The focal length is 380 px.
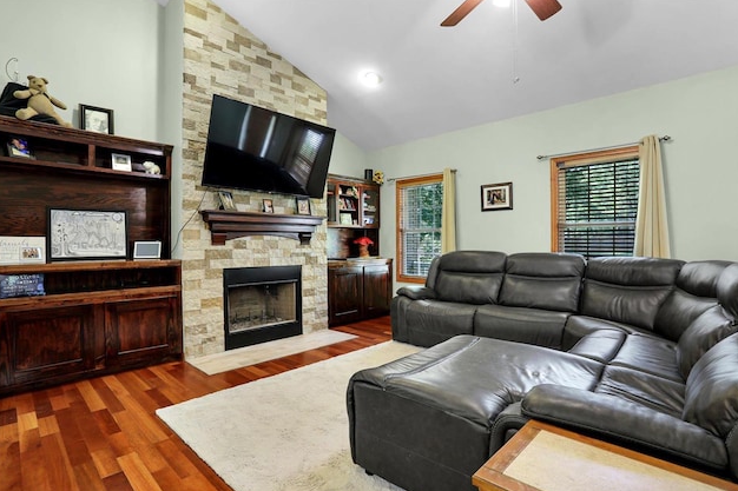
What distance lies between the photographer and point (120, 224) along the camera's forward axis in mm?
3653

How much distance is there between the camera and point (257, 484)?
1.76 metres

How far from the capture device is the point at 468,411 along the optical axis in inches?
57.9

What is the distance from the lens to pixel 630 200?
13.0 feet

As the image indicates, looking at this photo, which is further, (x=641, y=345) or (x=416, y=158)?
(x=416, y=158)

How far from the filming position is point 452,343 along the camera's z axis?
2.41 meters

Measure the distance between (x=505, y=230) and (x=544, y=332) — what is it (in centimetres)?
183

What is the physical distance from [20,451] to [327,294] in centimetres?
319

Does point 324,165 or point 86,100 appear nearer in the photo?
point 86,100

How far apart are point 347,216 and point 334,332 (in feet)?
6.03

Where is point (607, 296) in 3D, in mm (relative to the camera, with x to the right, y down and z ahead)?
(2056, 437, 3286)

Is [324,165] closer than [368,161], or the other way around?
[324,165]

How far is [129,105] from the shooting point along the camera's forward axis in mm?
3762

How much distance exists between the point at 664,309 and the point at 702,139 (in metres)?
1.78

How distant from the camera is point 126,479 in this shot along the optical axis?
5.90 ft

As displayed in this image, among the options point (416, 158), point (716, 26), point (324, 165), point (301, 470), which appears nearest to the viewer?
point (301, 470)

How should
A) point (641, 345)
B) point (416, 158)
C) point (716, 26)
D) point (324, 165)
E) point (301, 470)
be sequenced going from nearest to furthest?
point (301, 470), point (641, 345), point (716, 26), point (324, 165), point (416, 158)

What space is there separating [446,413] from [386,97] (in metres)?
4.16

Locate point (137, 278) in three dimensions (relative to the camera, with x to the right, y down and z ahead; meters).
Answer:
(-2.30, 0.33, 3.75)

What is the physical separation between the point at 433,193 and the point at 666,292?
3.18 meters

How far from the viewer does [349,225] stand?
564cm

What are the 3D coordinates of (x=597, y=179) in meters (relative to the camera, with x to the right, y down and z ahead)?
(2.49, -0.72, 4.17)

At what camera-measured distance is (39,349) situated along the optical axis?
291 cm
